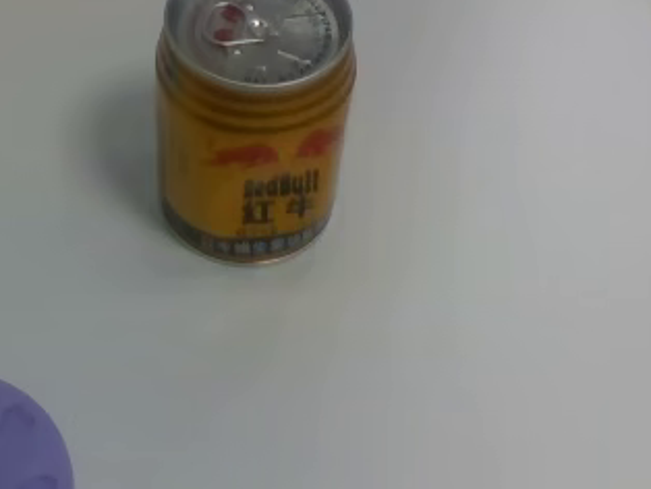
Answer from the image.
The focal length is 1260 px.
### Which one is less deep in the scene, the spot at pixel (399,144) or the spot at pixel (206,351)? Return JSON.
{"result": "spot at pixel (206,351)"}

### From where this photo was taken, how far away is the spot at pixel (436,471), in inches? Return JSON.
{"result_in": 16.2}

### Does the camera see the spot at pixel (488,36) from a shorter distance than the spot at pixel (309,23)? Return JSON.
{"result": false}

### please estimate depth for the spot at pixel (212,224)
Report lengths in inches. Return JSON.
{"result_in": 17.1}

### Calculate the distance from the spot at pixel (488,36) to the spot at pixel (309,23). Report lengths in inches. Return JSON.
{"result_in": 5.9}

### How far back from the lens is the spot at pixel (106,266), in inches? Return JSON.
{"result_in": 17.5}

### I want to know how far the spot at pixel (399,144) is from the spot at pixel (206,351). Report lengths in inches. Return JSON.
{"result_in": 4.8}

